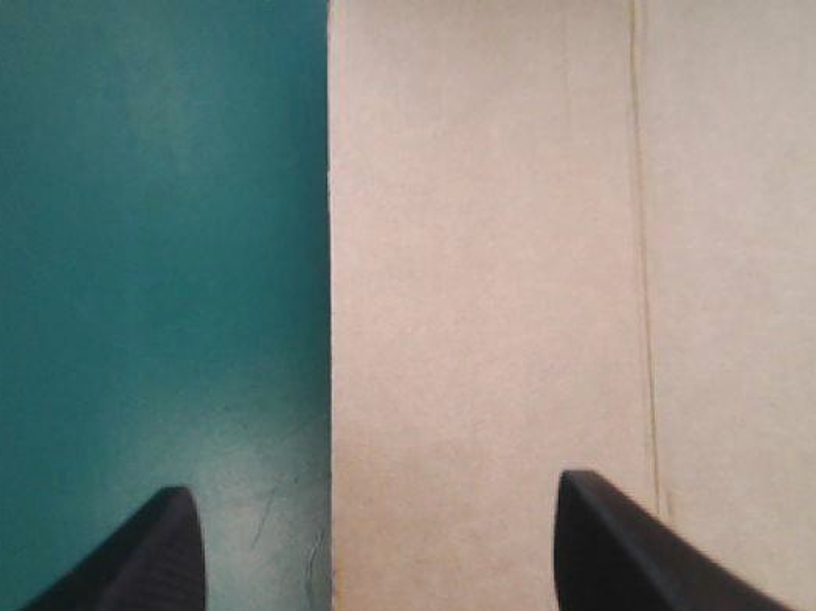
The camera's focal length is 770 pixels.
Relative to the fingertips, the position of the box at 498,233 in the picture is higher.
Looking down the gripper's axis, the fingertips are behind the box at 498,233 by 15.7 centimetres.
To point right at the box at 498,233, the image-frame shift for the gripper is up.
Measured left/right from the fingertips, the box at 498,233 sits 4.5 centimetres to the right.
